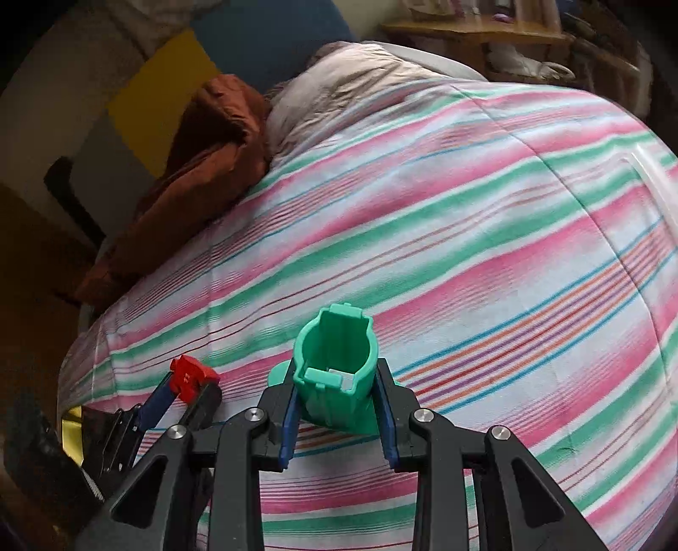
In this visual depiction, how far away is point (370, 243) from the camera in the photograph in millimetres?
182

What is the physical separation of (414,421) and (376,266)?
0.116 meters

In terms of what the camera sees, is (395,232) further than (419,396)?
Yes

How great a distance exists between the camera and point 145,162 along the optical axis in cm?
58.5

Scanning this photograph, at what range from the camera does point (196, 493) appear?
0.179ft

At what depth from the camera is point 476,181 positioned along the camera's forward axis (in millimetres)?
168

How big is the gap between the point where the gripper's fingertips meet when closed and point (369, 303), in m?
0.051

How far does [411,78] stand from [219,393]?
0.425m

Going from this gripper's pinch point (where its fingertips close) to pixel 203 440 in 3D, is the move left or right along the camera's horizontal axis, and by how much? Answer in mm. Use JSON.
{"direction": "left", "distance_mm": 44}

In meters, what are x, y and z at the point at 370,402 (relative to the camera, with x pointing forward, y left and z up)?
(0.112, -0.015, -0.048)

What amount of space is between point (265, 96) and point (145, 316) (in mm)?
607

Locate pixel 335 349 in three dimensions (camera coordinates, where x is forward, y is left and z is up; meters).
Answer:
(0.115, 0.001, -0.024)

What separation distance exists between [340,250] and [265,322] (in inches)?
3.05

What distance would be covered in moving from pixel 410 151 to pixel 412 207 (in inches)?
2.80

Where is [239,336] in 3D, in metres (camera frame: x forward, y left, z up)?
(0.194, 0.077, -0.032)

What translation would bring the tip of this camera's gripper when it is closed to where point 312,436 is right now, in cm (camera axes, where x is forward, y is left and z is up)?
(1.2, 1.6, -4.9)

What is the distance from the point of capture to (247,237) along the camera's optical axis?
238 millimetres

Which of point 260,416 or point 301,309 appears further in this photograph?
point 301,309

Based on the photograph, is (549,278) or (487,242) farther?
(487,242)

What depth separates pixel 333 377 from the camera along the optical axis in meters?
0.083

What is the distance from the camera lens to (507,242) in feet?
0.465

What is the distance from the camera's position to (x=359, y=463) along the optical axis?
0.409ft

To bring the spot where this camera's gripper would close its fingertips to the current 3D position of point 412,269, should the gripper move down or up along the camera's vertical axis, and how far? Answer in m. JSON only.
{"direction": "up", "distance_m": 0.053}

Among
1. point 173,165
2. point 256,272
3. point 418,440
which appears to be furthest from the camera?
point 173,165

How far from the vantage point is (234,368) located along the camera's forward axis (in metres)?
0.184

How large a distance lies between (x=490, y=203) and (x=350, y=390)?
0.162m

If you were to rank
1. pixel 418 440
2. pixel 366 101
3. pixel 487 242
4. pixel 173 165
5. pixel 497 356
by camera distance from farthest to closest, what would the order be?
1. pixel 173 165
2. pixel 366 101
3. pixel 487 242
4. pixel 497 356
5. pixel 418 440
